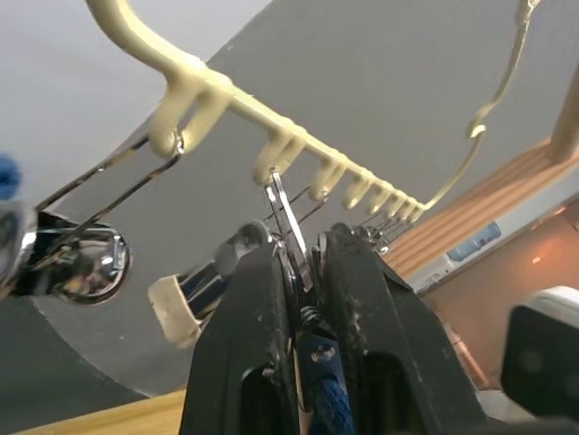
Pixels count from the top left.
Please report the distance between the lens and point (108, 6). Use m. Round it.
~0.08 m
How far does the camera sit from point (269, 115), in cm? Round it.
~12 cm
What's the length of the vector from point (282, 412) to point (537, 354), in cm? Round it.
~11 cm
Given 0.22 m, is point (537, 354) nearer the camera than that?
yes
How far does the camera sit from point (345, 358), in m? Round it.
~0.07 m
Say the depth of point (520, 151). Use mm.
~520 mm
